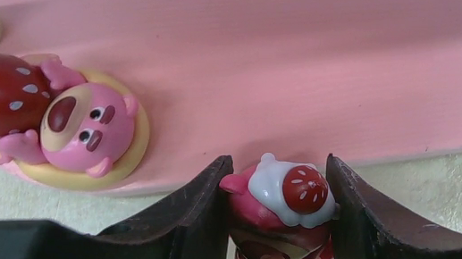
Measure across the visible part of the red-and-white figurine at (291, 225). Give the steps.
Real span ≈ 3.6 cm
Endpoints: (232, 238), (335, 216)
Span in pixels = √((335 - 232)² + (238 - 216)²) = 105 px
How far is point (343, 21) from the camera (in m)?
0.192
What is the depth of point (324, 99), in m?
0.177
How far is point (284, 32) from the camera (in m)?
0.188
